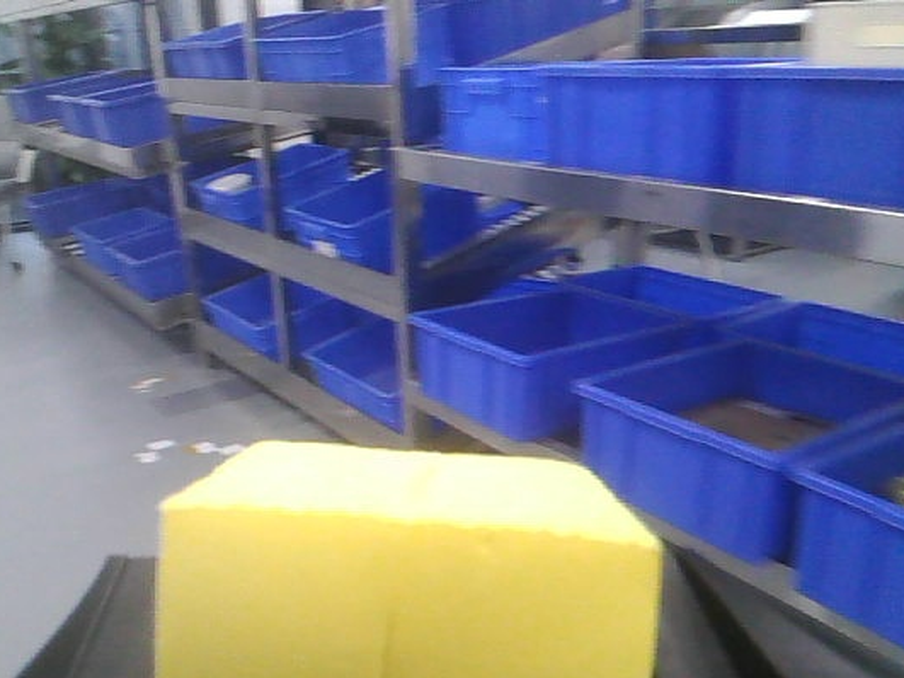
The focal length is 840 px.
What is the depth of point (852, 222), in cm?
95.7
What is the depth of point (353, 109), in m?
1.926
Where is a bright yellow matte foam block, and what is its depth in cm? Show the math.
Location: (411, 629)
Edge pixels: (155, 629), (656, 629)
Size in pixels = 656 - 155 = 501 px
Physical size: about 5.0 cm
Depth = focal length * physical size / size in pixels = 840 * 5.0 / 501 = 8.4 cm
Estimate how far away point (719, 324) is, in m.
1.583
